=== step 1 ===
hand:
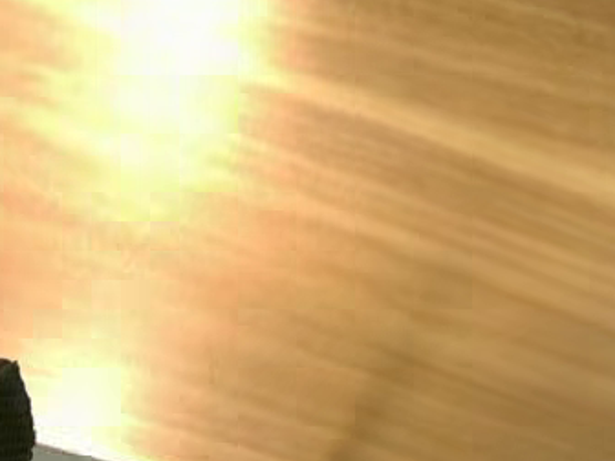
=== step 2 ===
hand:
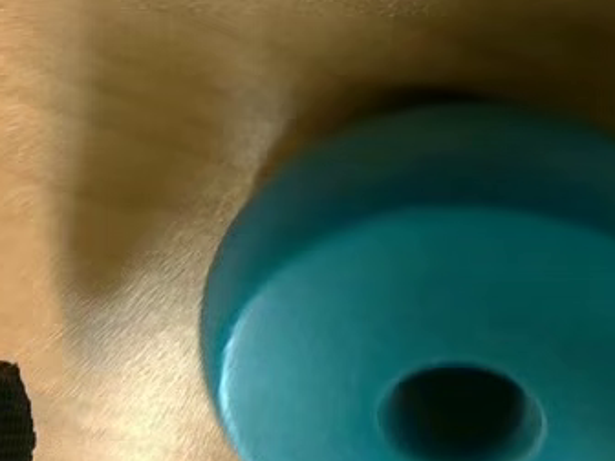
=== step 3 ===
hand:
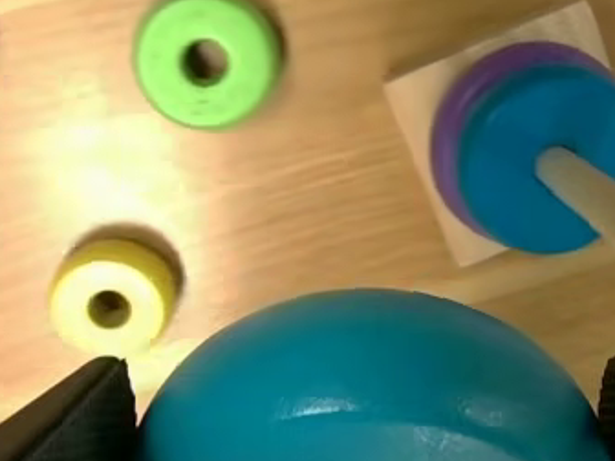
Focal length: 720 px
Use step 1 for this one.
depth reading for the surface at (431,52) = 21 centimetres.
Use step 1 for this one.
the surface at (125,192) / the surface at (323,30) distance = 9 centimetres.
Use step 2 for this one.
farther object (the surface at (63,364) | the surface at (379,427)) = The surface at (63,364).
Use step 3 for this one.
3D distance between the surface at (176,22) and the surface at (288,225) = 10 centimetres.
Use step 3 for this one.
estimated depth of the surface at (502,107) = 23 centimetres.
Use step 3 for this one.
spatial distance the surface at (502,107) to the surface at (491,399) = 17 centimetres.
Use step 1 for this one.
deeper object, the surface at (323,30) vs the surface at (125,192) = The surface at (125,192).
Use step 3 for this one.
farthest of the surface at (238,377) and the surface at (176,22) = The surface at (176,22).
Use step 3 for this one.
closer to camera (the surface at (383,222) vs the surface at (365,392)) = The surface at (365,392).
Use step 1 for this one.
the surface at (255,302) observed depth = 26 centimetres.
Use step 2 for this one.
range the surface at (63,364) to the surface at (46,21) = 6 centimetres.
